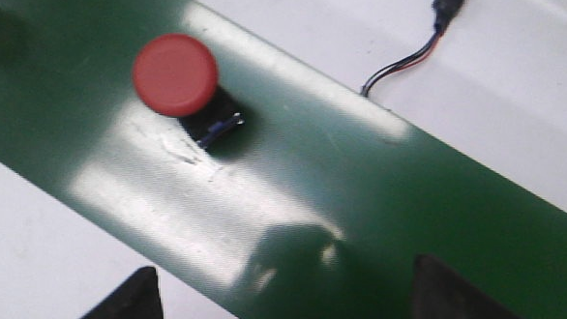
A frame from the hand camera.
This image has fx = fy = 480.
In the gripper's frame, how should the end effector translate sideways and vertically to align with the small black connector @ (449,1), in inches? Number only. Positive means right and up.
4.6, 2.5
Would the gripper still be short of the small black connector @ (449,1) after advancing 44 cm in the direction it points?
no
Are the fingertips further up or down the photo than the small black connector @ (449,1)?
down
